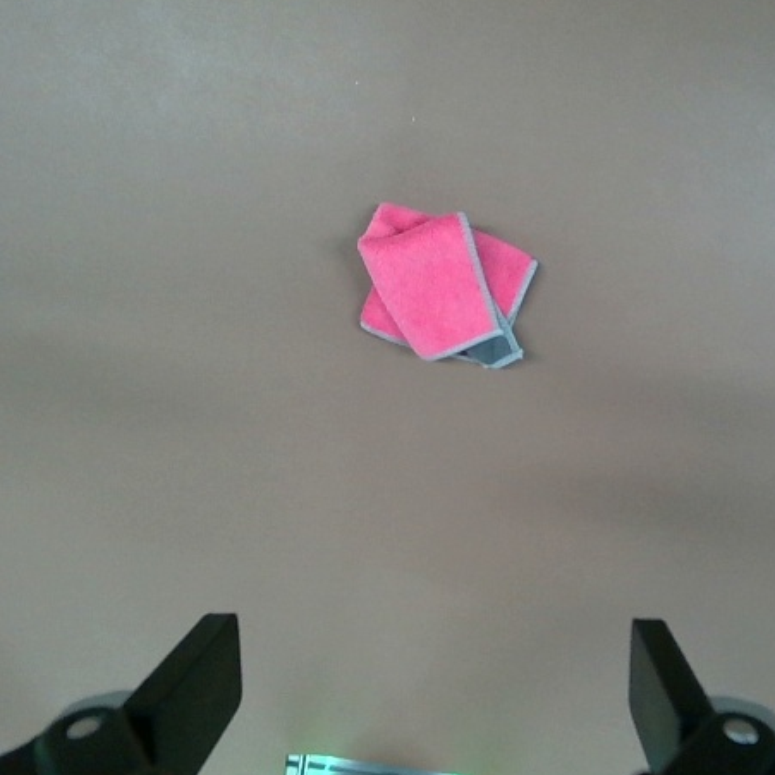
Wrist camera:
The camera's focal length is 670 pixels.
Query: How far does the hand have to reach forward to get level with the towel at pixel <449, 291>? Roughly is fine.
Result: About 36 cm along the axis.
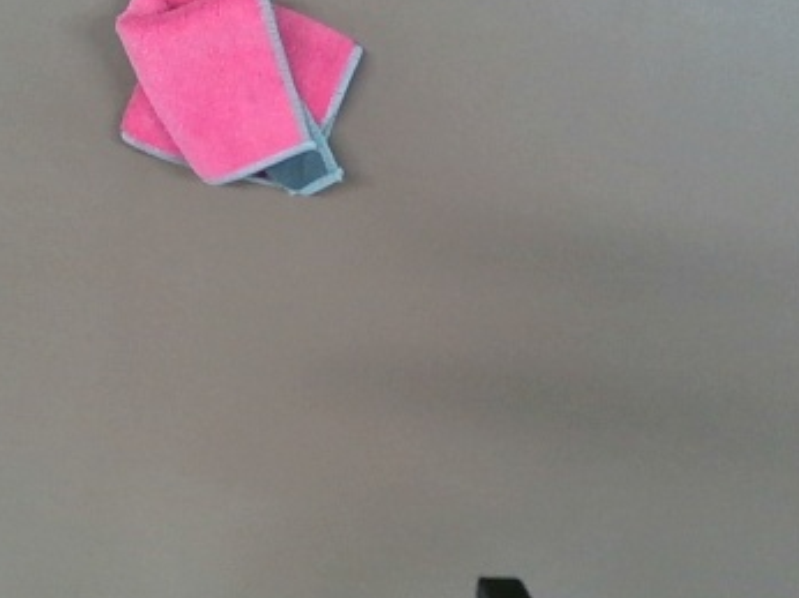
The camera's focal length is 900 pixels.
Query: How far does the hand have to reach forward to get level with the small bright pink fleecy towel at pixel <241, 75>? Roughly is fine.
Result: About 35 cm along the axis.
